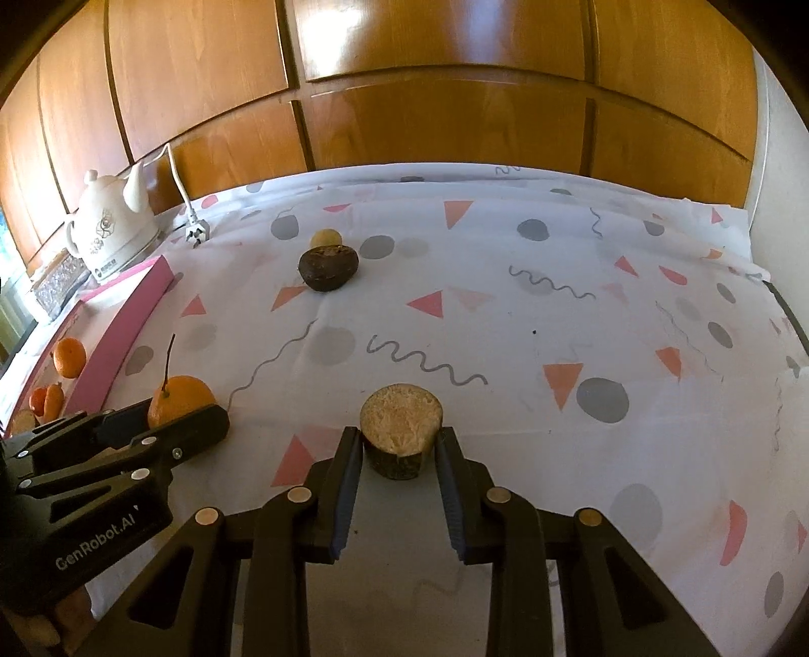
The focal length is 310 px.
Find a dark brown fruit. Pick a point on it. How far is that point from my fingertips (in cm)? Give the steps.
Where the fingertips would meet: pixel (400, 438), depth: about 12.9 cm
Dark brown fruit: pixel (327, 268), depth: about 20.7 cm
Forward = object depth - fingertip depth = 20.7 - 12.9 = 7.8 cm
Right of the fingertips: about -5.0 cm
Down from the fingertips: about -9.5 cm
Straight-line distance = sqrt(forward^2 + right^2 + down^2) = sqrt(7.8^2 + (-5.0)^2 + (-9.5)^2) = 13.3 cm
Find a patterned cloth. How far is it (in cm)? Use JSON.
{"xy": [599, 338], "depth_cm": 16.2}
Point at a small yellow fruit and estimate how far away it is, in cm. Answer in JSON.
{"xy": [183, 395], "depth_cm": 12.5}
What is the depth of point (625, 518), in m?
0.091
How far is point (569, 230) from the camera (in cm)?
23.7
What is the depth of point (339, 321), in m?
0.194
